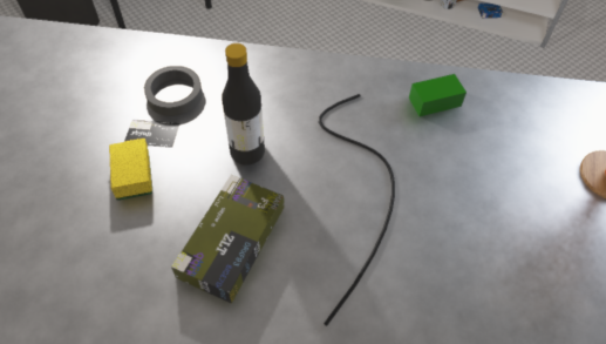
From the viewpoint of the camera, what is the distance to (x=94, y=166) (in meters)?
0.92

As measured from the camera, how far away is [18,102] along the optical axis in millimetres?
991

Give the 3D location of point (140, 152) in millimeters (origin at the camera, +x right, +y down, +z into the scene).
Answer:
(-261, -33, 890)

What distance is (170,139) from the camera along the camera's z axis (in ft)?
3.12

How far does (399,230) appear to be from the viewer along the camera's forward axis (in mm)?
859

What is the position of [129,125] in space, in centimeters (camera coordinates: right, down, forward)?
(-30.2, -8.2, 96.6)

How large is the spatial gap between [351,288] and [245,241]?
0.541 feet

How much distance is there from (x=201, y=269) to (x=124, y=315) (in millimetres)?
122

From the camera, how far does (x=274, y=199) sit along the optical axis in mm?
842

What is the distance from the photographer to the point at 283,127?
0.97m

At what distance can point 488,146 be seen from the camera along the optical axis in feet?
3.12

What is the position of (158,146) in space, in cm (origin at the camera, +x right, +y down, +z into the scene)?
(-24.4, -4.4, 94.1)

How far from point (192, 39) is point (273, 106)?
0.781ft

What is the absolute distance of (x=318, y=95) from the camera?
3.314ft

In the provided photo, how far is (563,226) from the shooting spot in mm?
867
